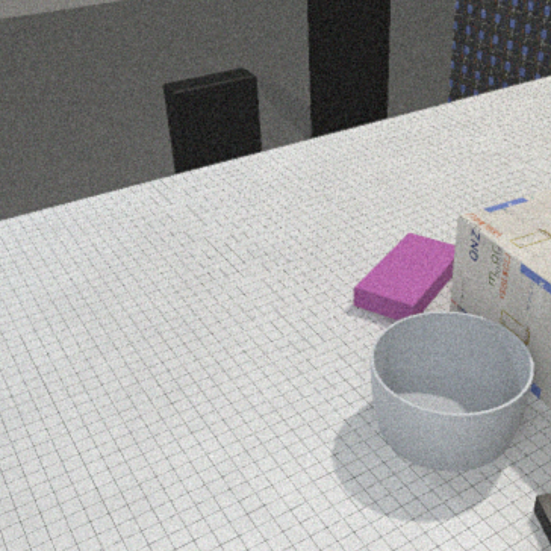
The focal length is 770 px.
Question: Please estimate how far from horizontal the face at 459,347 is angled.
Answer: Approx. 84°.

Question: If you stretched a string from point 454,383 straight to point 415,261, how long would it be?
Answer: Approx. 0.141 m.

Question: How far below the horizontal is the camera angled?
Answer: Approx. 33°.

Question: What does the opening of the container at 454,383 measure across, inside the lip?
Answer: Approx. 0.101 m.

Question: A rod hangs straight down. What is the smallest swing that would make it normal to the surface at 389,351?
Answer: Approx. 86°.

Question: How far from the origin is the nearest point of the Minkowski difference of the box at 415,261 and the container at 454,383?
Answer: Approx. 0.058 m.

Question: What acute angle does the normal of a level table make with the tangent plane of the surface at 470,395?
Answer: Approx. 90°.

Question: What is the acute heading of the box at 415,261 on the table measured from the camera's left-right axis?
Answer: Approx. 56°.

